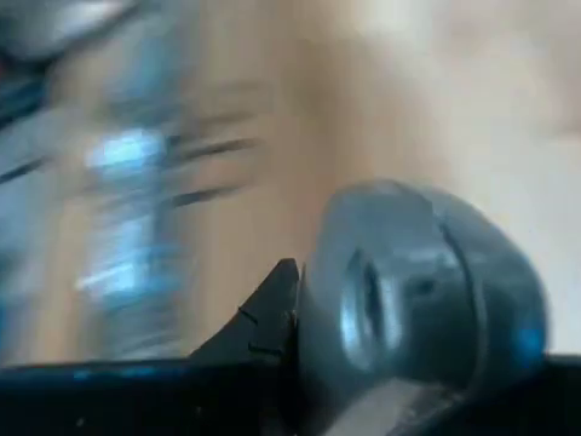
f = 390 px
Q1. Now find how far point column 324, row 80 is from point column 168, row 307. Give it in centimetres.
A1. about 23.1 cm

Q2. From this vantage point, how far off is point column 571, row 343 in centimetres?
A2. about 19.8 cm

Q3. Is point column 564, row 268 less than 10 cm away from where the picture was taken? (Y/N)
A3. N

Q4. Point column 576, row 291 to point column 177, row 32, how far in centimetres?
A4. about 46.7 cm

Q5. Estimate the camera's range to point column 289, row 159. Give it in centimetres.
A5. about 32.2 cm

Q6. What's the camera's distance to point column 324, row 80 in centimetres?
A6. about 33.6 cm

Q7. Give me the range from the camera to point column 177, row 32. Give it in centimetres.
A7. about 46.6 cm

